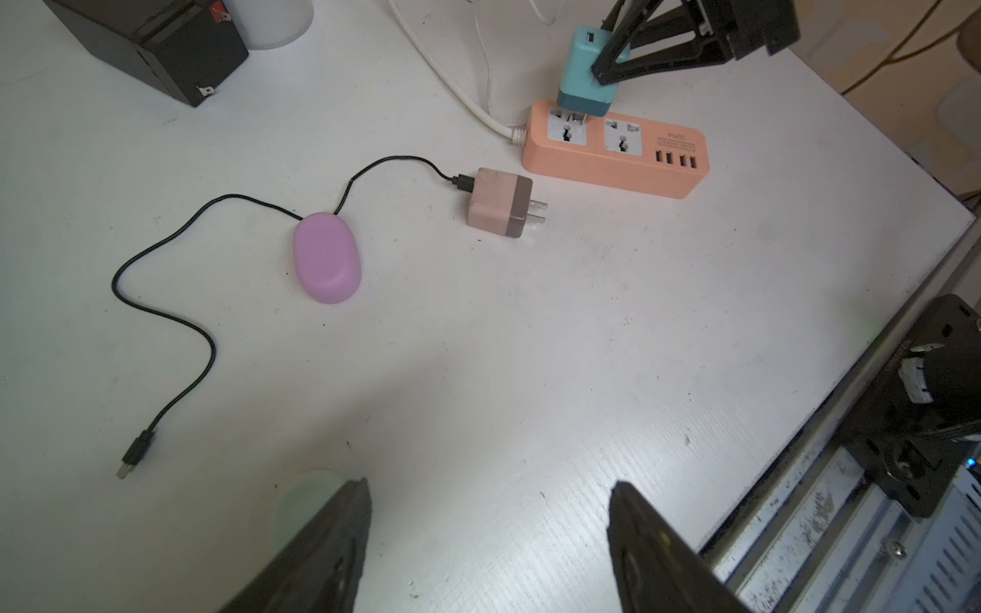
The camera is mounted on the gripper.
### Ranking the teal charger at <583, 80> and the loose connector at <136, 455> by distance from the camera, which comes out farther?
The teal charger.

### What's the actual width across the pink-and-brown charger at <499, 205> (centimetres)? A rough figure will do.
5 cm.

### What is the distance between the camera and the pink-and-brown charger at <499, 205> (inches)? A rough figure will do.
10 in.

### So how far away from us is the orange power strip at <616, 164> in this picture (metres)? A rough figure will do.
0.28 m.

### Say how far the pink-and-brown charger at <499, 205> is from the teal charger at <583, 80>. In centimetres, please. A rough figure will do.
11 cm.

